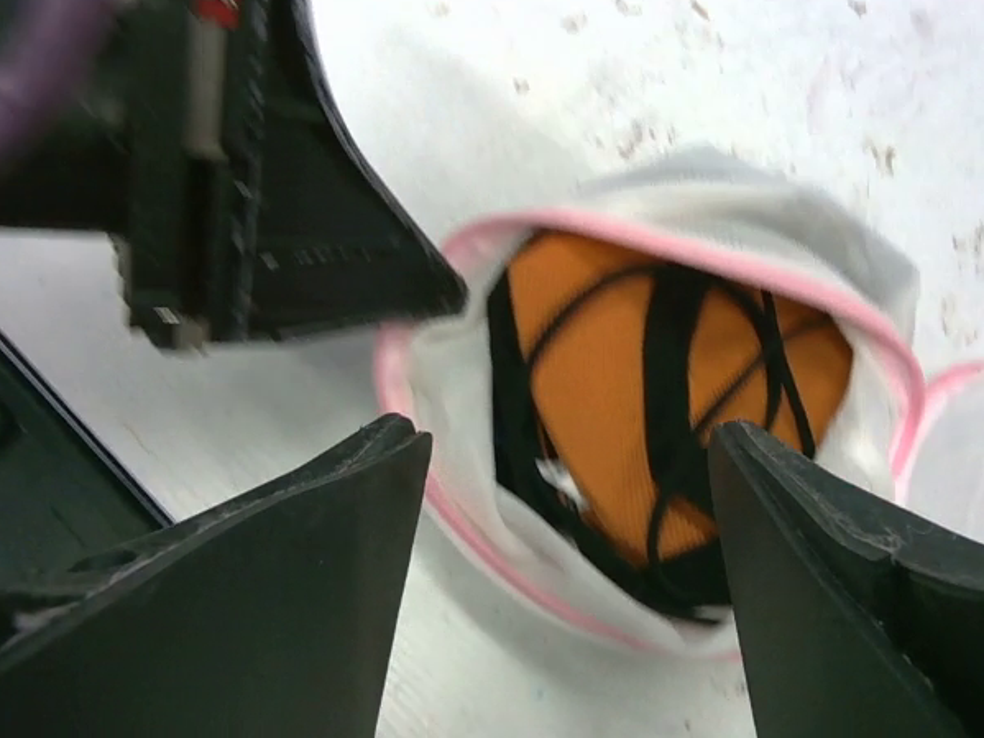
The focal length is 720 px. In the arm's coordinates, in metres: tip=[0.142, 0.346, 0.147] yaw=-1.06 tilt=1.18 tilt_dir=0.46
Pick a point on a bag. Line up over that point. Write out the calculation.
Bag: at (976, 446)
Where the gripper would land: (538, 475)
Error right in the image ≈ 0.205 m
Error up in the image ≈ 0.025 m
Image right, in the arm's axes = (cos(yaw), sin(yaw)) = (cos(-1.06), sin(-1.06)) = (0.489, -0.872)
Image up, in the arm's axes = (-sin(yaw), cos(yaw)) = (0.872, 0.489)
Move = error right × image right + error up × image up = 0.205 × (0.489, -0.872) + 0.025 × (0.872, 0.489) = (0.122, -0.167) m
New position = tip + move = (0.142, 0.346) + (0.122, -0.167) = (0.264, 0.179) m
Length of the move = √(0.122² + (-0.167)²) = 0.207 m
Lined up already (within 0.02 m)? 0.207 ≥ 0.02, so no
